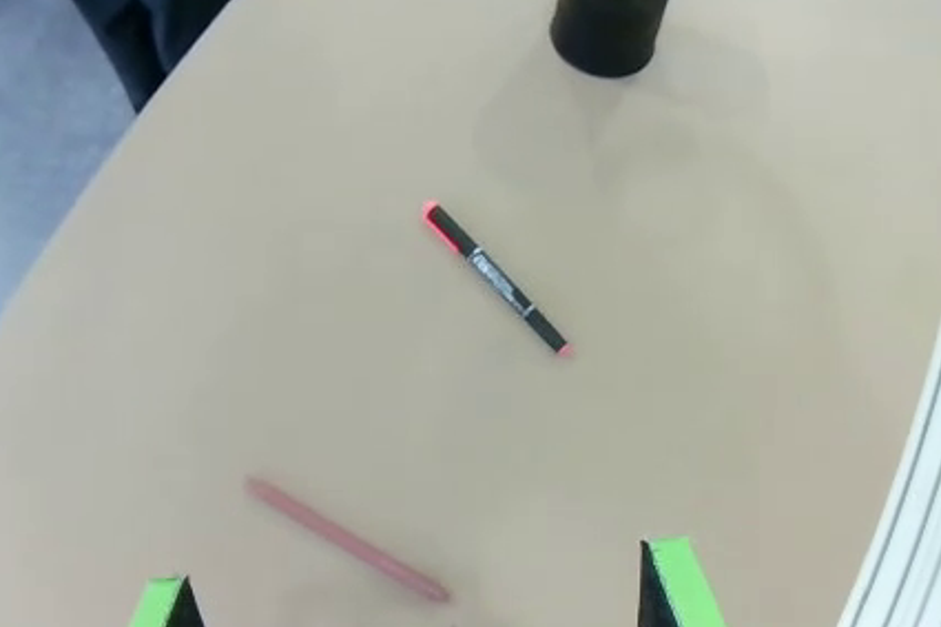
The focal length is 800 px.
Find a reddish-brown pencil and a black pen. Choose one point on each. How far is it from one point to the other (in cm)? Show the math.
Reddish-brown pencil: at (260, 488), depth ~ 48.9 cm
Black pen: at (437, 218), depth ~ 52.8 cm
Offset across the image ~ 20.7 cm
Depth offset = 52.8 - 48.9 = 3.9 cm
Distance = sqrt(offset across the image**2 + depth offset**2) = sqrt(20.7**2 + 3.9**2) = 21.1 cm
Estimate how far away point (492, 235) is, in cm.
53.2
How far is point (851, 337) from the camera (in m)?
0.500
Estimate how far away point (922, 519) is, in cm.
58.8
